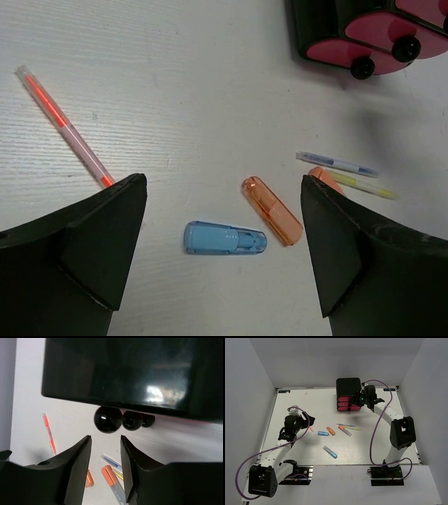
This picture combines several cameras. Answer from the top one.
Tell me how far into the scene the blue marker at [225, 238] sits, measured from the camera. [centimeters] 28.4 cm
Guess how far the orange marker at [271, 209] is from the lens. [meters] 0.319 m
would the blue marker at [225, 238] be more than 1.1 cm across yep
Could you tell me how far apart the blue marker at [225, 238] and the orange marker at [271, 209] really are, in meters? 0.061 m
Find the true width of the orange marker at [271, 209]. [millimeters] 27 mm
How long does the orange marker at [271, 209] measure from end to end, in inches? 3.4 in
